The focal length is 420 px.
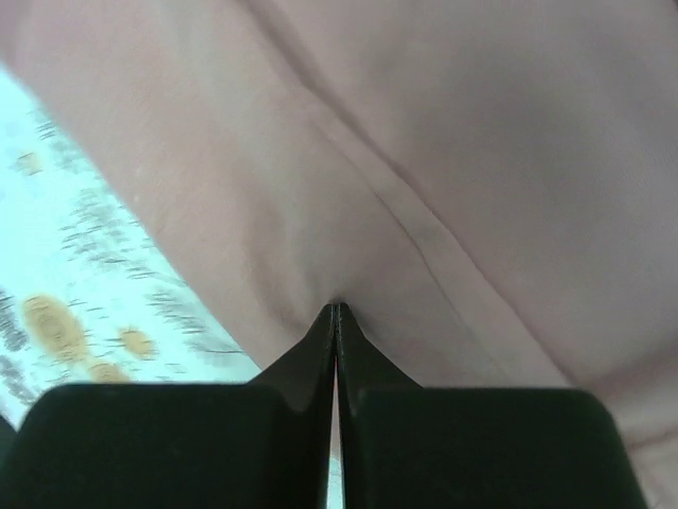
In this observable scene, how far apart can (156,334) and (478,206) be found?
0.15m

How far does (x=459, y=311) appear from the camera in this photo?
137mm

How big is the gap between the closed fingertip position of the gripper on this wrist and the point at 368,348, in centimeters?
4.9

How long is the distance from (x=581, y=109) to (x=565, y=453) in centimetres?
10.3

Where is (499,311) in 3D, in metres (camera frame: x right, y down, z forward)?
(0.051, 0.017, 0.133)

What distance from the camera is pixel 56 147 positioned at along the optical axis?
0.17 m

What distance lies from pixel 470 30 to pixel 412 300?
81mm

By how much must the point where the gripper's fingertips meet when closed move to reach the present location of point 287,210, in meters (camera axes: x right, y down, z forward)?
(-0.016, -0.036, -0.007)

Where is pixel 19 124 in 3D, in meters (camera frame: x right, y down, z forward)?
(-0.132, -0.055, 0.169)

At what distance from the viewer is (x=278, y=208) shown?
0.14 metres

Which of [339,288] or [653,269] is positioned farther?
[339,288]

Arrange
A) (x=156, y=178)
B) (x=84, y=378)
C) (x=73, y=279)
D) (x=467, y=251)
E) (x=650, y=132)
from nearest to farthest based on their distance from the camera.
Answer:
(x=650, y=132)
(x=467, y=251)
(x=156, y=178)
(x=73, y=279)
(x=84, y=378)

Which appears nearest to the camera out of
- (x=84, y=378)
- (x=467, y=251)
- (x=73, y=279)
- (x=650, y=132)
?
(x=650, y=132)

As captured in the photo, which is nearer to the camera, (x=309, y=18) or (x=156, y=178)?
(x=309, y=18)

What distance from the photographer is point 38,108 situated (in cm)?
16.3

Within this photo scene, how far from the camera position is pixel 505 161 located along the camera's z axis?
0.12m

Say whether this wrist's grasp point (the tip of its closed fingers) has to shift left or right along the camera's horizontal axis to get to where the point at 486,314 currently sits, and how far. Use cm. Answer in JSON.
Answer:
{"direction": "right", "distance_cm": 4.9}

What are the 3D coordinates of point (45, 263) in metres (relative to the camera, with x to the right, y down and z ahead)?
(-0.142, 0.002, 0.198)

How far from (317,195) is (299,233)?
16mm

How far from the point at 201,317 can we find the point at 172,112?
0.273 feet

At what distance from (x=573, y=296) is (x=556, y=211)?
27 millimetres

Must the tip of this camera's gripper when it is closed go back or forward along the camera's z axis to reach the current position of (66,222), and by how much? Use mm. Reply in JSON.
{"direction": "forward", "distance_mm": 33}

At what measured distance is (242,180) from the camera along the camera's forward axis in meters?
0.14

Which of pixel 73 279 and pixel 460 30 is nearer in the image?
pixel 460 30

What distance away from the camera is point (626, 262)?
11.6 cm

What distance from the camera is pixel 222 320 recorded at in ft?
0.57

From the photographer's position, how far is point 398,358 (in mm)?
150
